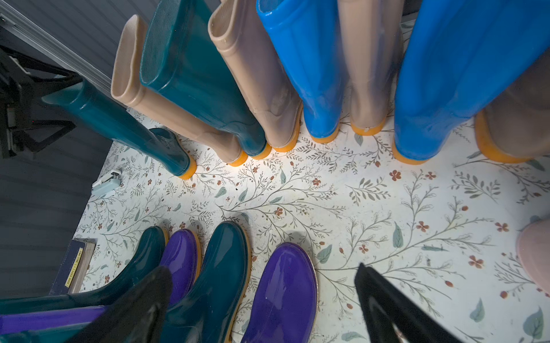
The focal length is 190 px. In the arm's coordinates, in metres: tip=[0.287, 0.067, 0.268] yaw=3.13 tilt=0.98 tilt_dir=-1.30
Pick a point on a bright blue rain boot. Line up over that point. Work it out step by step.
Bright blue rain boot: pixel (476, 42)
Going straight down, the gripper lands at: (329, 272)
Error right in the picture ≈ 0.139 m
Error up in the picture ≈ 0.135 m
Picture right, in the arm's axes = (cos(yaw), sin(yaw)) = (cos(3.13), sin(3.13)) = (-1.000, 0.012)
Picture up, in the arm's axes = (-sin(yaw), cos(yaw)) = (-0.012, -1.000)
Move = error right * picture right + error up * picture up = 0.139 * (-1.000, 0.012) + 0.135 * (-0.012, -1.000) = (-0.141, -0.133) m
Target = tip + move = (0.287, 0.067) + (-0.141, -0.133) = (0.146, -0.066) m
Distance to move = sqrt((-0.141)^2 + (-0.133)^2) = 0.194 m
Lined up before the move (within 0.02 m)? 0.194 >= 0.02, so no
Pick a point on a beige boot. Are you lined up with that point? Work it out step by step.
Beige boot: pixel (129, 91)
Going straight down, the gripper lands at: (329, 272)
Error right in the picture ≈ -0.169 m
Error up in the picture ≈ 0.174 m
Picture right, in the arm's axes = (cos(yaw), sin(yaw)) = (cos(3.13), sin(3.13)) = (-1.000, 0.012)
Picture up, in the arm's axes = (-sin(yaw), cos(yaw)) = (-0.012, -1.000)
Move = error right * picture right + error up * picture up = -0.169 * (-1.000, 0.012) + 0.174 * (-0.012, -1.000) = (0.167, -0.176) m
Target = tip + move = (0.287, 0.067) + (0.167, -0.176) = (0.454, -0.109) m
Distance to move = sqrt(0.167^2 + (-0.176)^2) = 0.243 m
Lined up (within 0.02 m)? 0.243 >= 0.02, so no
